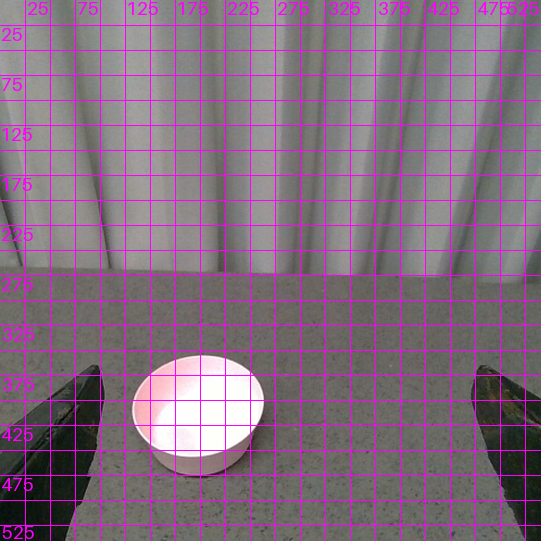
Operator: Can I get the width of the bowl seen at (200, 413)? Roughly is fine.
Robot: about 5 inches
